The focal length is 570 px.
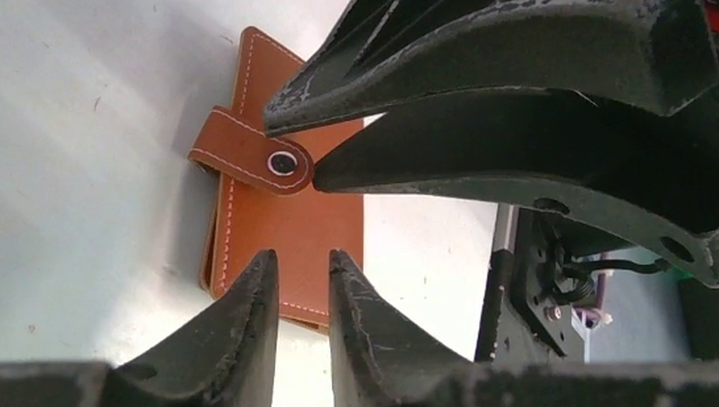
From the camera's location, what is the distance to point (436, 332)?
0.952ft

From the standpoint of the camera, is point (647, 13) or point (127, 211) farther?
point (127, 211)

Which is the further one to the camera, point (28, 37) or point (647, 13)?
point (28, 37)

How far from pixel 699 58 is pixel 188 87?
6.31 inches

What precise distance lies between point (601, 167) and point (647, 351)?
1.672ft

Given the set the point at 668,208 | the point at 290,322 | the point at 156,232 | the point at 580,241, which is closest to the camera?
the point at 668,208

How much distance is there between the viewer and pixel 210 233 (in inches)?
7.37

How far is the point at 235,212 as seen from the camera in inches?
7.17

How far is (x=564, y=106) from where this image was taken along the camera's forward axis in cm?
15.3

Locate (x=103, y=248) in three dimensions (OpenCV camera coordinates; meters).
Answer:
(-0.075, 0.013, 0.160)

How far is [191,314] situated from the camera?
0.179 m

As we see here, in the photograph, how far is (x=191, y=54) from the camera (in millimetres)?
206

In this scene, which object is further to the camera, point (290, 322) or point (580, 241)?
point (580, 241)

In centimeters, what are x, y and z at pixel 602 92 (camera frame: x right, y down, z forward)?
(4.2, -2.0, 10.3)

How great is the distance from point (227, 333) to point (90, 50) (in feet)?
0.419

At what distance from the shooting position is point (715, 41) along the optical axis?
95mm

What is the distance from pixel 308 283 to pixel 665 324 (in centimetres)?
58.5

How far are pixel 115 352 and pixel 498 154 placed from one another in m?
0.119

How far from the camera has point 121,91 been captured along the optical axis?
0.584ft

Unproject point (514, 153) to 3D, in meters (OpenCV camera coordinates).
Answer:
(0.040, -0.013, 0.152)

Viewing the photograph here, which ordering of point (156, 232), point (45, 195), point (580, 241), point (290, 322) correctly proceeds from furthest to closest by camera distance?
point (580, 241)
point (290, 322)
point (156, 232)
point (45, 195)

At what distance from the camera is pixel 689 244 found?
125 mm

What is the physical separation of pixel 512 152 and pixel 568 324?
0.297 meters
